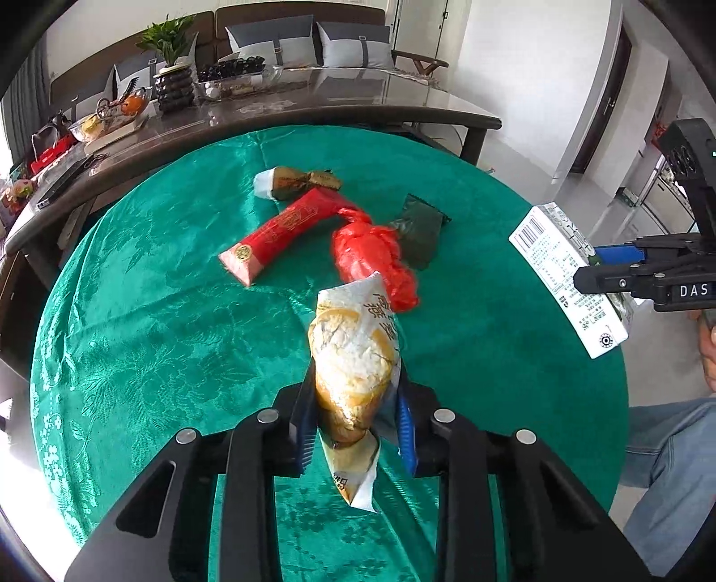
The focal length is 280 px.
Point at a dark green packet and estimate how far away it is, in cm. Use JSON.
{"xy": [419, 230], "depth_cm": 24.3}
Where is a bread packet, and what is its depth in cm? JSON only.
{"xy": [354, 358], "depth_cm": 9.4}
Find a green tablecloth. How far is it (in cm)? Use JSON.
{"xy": [134, 314], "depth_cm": 17.2}
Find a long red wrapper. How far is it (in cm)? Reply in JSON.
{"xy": [286, 232], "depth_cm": 20.5}
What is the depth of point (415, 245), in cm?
23.6
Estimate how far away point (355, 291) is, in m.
0.111
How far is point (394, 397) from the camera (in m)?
0.095
